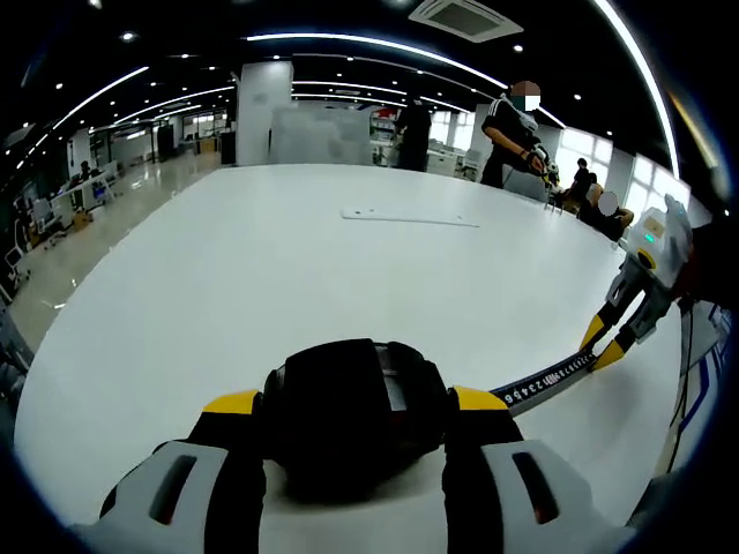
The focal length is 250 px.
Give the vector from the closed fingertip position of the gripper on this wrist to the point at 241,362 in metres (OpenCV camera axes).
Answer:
(-0.098, 0.006, 0.051)

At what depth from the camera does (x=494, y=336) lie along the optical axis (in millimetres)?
219

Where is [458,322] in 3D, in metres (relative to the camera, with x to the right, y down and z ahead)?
(0.097, 0.043, 0.231)

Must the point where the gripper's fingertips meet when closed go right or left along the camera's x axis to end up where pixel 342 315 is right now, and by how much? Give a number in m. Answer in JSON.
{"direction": "left", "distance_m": 0.023}

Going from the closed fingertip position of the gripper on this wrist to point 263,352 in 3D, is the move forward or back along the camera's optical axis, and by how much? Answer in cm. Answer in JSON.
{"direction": "forward", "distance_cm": 6.3}

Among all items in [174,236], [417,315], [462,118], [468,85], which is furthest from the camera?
[462,118]

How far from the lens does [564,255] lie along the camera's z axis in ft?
1.500

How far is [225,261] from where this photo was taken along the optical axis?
27.4 centimetres

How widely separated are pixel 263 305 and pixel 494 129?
1439 millimetres

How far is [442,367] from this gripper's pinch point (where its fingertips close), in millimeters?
94

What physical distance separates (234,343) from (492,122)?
150.4 centimetres

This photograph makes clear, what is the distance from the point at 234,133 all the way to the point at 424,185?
471.8 centimetres

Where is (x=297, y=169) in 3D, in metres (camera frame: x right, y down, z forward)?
(-0.228, -0.384, 0.767)

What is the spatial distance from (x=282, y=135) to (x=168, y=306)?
2.966 feet

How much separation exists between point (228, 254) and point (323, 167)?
24.96 inches

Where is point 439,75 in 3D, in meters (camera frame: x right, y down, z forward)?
(1.540, -4.118, 3.463)

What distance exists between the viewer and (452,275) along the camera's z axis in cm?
30.3

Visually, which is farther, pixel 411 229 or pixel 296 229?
pixel 411 229

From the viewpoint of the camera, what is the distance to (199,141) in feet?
12.549

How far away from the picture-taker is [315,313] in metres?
0.222

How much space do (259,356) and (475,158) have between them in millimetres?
5802

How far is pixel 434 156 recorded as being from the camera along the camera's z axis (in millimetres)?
2920

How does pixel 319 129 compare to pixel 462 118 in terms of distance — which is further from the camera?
pixel 462 118

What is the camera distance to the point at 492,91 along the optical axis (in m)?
3.522

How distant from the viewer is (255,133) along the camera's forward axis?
12.257 ft

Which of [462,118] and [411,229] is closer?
[411,229]

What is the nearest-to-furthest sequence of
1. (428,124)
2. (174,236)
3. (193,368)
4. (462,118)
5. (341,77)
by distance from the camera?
1. (193,368)
2. (174,236)
3. (428,124)
4. (341,77)
5. (462,118)
